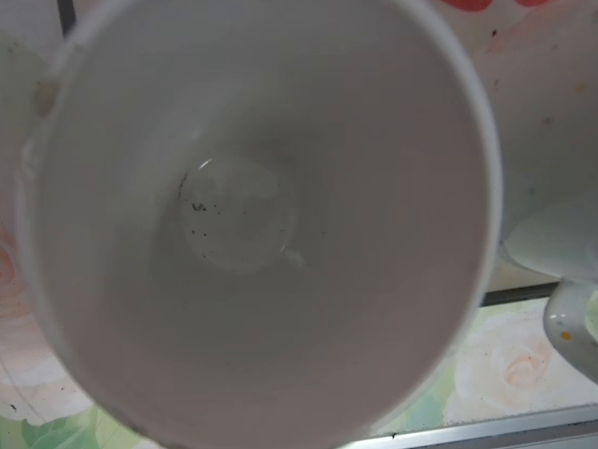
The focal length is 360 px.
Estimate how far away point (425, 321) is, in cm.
7.3
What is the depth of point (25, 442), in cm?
17.4
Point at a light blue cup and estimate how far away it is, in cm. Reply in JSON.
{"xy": [261, 206], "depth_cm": 15.4}
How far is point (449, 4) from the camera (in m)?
0.157
